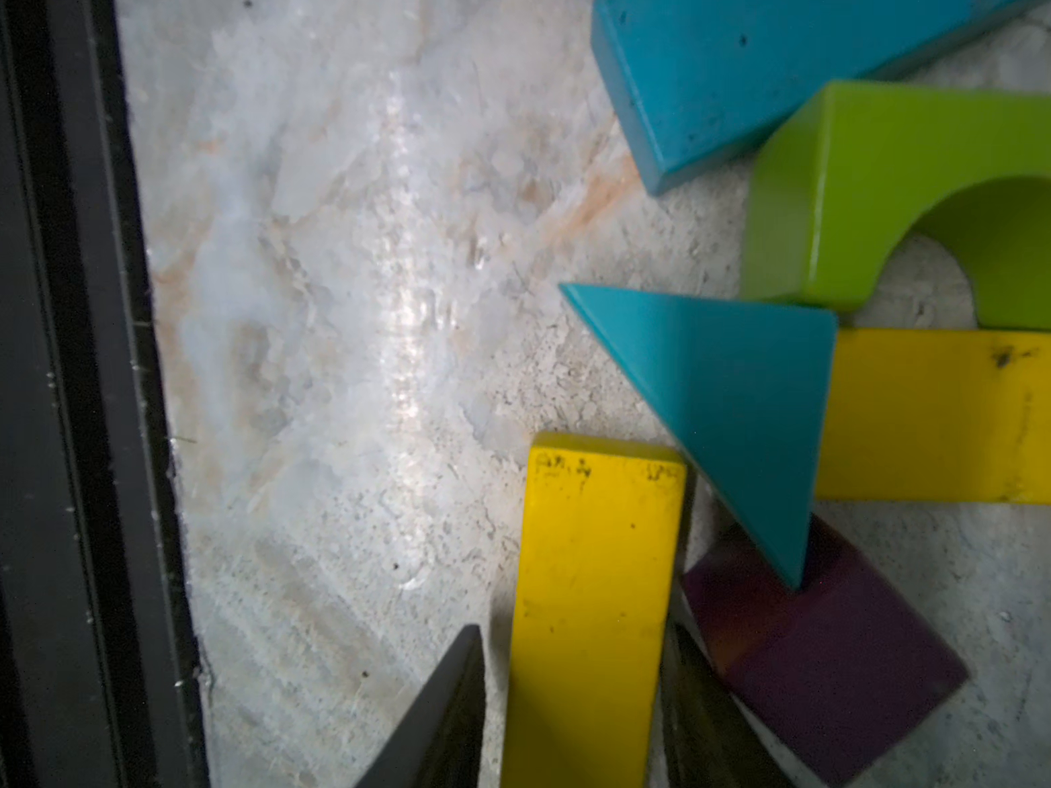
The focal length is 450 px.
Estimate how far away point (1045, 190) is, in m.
0.07
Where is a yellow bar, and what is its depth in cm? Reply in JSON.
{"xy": [607, 490], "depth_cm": 8.5}
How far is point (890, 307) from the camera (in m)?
0.10
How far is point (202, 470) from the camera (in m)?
0.10
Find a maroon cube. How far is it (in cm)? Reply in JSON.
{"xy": [830, 658], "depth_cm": 7.4}
